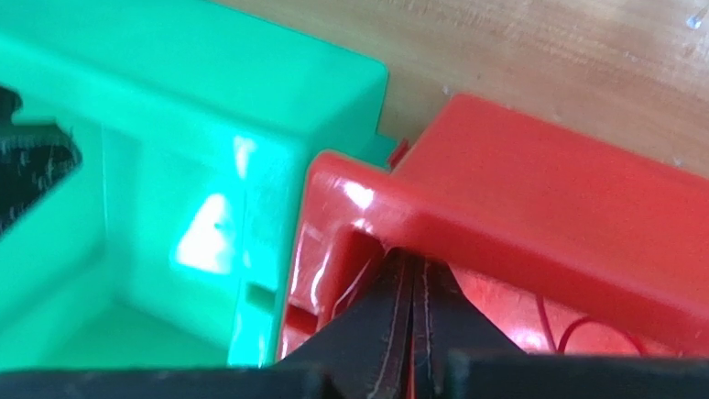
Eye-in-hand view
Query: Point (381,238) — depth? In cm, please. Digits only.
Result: 10.5
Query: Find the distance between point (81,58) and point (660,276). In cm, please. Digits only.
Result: 11.8
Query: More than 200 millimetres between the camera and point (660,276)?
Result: No
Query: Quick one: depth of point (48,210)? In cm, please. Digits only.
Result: 22.0
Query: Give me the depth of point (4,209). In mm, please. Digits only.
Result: 133
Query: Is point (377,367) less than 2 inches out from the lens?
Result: No
